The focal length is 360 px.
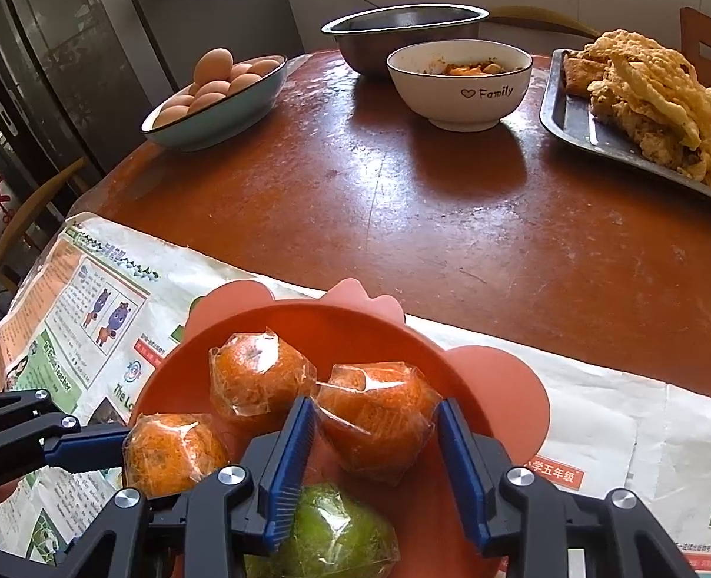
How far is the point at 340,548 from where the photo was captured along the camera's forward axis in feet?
0.260

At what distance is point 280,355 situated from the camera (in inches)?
5.03

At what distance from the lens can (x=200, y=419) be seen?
4.76 inches

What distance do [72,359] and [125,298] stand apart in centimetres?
6.6

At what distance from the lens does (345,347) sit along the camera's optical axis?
0.145 metres

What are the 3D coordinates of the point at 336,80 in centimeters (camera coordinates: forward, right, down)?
(39.8, -2.6, -26.1)

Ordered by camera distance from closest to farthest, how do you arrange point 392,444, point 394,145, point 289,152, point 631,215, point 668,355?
point 392,444, point 668,355, point 631,215, point 394,145, point 289,152

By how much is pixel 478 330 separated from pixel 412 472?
0.071 m

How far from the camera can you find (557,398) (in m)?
0.126

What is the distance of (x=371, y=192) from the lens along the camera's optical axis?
0.234 meters

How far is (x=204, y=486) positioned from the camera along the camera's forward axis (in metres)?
0.070

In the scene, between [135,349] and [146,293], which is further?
[146,293]

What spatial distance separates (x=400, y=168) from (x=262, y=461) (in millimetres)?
213

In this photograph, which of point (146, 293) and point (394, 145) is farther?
point (394, 145)

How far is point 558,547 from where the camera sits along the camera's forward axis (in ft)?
0.155

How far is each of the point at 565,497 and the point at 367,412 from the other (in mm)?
61

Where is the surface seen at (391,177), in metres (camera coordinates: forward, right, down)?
(0.239, 0.024, -0.077)

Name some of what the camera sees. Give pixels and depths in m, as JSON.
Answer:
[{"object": "orange plate", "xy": [438, 567], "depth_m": 0.090}, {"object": "white bowl", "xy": [459, 83], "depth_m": 0.206}, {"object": "wrapped green fruit", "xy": [321, 561], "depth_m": 0.076}]
